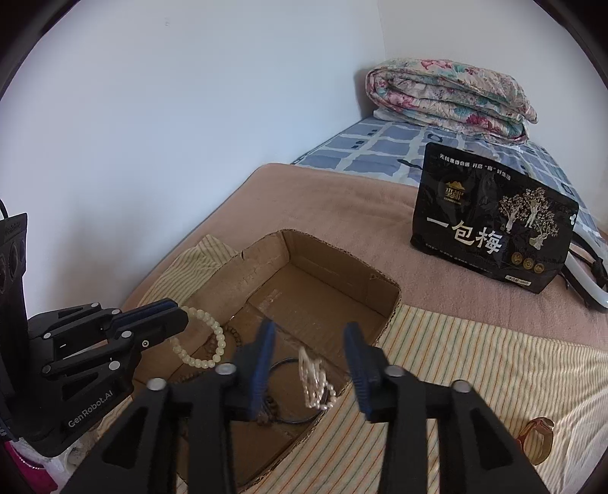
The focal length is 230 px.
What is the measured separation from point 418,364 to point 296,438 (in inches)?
5.49

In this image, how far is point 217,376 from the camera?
0.073m

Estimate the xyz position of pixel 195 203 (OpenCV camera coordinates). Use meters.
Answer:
(-0.224, -0.124, 0.428)

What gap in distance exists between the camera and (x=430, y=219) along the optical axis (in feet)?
0.868

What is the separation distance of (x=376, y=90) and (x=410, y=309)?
36.14 inches

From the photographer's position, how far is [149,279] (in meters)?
0.351

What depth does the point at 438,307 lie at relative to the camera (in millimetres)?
242

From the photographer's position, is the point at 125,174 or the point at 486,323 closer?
the point at 486,323

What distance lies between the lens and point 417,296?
25.8cm

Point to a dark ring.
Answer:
(292, 394)

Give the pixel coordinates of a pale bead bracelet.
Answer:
(205, 342)

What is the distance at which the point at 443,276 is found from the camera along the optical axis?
27.0 cm

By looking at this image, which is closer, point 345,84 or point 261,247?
point 261,247

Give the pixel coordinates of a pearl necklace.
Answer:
(315,383)

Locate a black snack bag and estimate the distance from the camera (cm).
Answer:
(494,232), 22.1 cm

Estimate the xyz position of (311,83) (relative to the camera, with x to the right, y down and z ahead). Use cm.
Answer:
(1.5, -55.5, 55.8)

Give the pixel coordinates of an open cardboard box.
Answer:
[388, 300]

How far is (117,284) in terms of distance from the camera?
0.327m

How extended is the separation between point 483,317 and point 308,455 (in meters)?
0.246

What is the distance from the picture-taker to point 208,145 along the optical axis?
40.0cm

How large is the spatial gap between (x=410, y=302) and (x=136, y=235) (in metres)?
0.447
